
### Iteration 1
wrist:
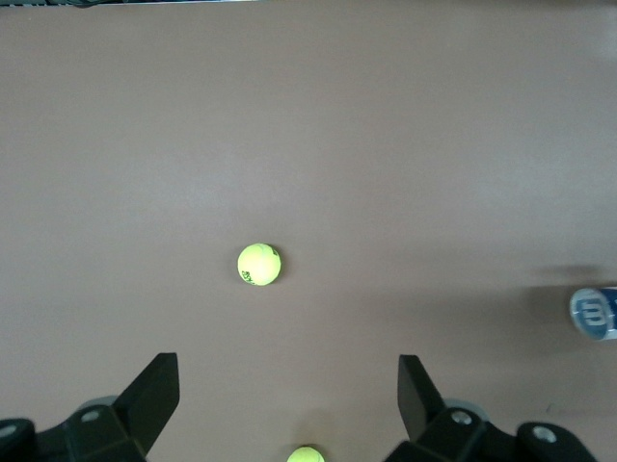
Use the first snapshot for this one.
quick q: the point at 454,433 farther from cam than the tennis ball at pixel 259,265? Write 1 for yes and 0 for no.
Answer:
0

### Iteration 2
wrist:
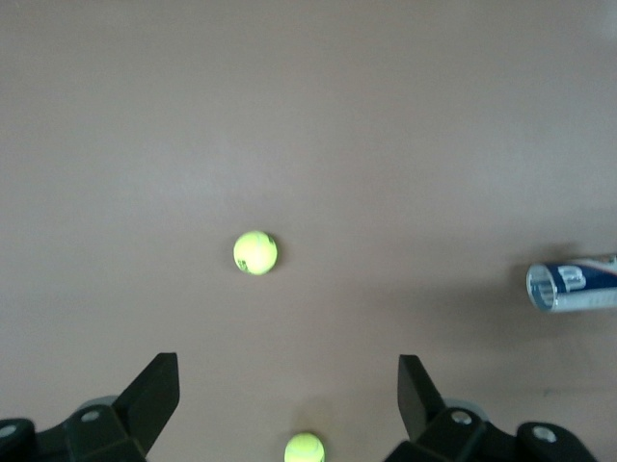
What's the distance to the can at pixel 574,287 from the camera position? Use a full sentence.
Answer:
From the lens, the can at pixel 574,287 is about 0.545 m away.
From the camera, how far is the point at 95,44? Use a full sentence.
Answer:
From where the picture was taken, the point at 95,44 is about 0.619 m away.

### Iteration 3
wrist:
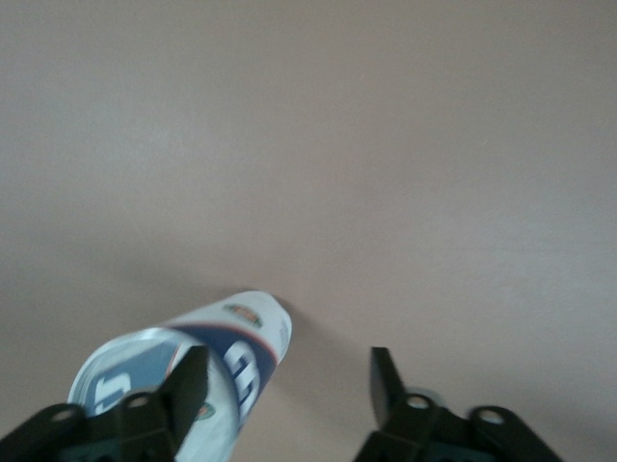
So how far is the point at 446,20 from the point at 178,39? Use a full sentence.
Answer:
The Euclidean distance from the point at 446,20 to the point at 178,39 measures 0.272 m.
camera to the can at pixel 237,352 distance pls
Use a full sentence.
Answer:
The can at pixel 237,352 has a depth from the camera of 0.195 m.
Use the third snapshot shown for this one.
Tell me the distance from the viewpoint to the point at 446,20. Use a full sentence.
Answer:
The camera's distance to the point at 446,20 comes out to 0.362 m.
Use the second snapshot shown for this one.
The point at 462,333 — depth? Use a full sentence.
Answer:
Along the camera's viewing axis, the point at 462,333 is 0.633 m out.
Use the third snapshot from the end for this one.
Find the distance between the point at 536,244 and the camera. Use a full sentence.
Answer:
Seen from the camera, the point at 536,244 lies at a depth of 0.616 m.
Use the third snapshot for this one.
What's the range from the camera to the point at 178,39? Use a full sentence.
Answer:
The range from the camera to the point at 178,39 is 0.386 m.
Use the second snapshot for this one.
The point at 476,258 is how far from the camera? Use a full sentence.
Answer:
The point at 476,258 appears at a camera distance of 0.621 m.
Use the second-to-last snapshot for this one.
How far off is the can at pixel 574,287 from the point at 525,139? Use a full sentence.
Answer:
The distance of the point at 525,139 from the can at pixel 574,287 is about 0.242 m.
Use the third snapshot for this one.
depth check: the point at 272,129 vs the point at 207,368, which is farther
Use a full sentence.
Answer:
Comparing the point at 207,368 and the point at 272,129, the more distant object is the point at 272,129.
